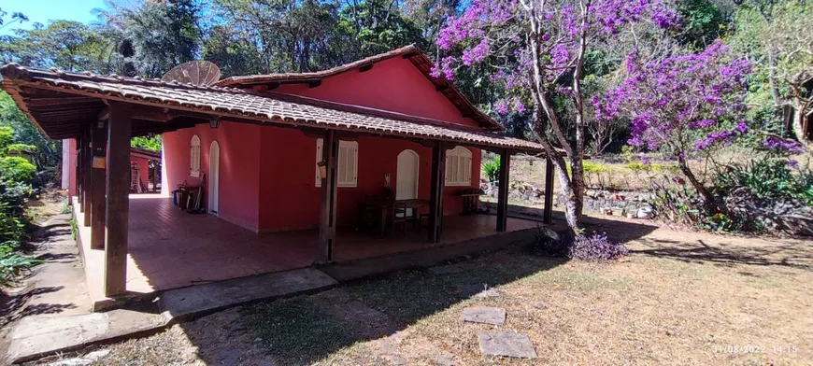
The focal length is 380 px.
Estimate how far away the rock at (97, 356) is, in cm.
336.9
